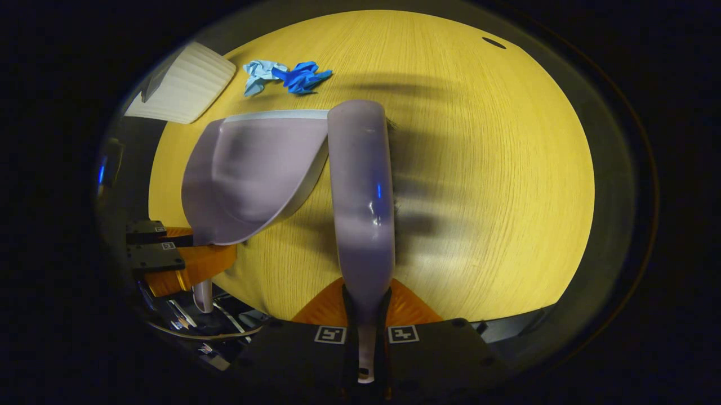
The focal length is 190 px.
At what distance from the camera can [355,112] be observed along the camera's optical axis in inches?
3.66

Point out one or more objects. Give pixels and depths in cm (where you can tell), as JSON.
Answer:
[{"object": "broom", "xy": [360, 196], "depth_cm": 9.6}, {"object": "dustpan", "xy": [253, 168], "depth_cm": 18.1}, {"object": "white bin", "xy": [183, 84]}, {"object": "paper wads", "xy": [288, 76]}]

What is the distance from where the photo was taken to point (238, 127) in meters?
0.182

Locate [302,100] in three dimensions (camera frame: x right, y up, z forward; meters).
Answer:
(-0.068, 0.140, 0.167)

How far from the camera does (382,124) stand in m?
0.100

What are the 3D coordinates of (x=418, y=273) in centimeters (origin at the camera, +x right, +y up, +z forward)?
(5.3, -7.0, 15.2)

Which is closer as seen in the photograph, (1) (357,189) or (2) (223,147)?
(1) (357,189)

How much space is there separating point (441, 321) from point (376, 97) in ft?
0.686

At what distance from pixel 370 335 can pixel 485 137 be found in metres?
0.213

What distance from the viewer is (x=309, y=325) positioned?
6.8cm

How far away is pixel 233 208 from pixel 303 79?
0.196 meters

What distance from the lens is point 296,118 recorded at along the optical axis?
0.547ft

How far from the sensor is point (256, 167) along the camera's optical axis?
0.591 ft

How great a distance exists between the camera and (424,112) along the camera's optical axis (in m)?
0.141

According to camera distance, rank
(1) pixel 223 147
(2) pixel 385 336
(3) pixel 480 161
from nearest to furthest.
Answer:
1. (2) pixel 385 336
2. (3) pixel 480 161
3. (1) pixel 223 147

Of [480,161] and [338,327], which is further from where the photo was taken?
[480,161]

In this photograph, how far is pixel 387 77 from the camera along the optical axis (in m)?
0.145

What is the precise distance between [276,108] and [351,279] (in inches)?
8.98
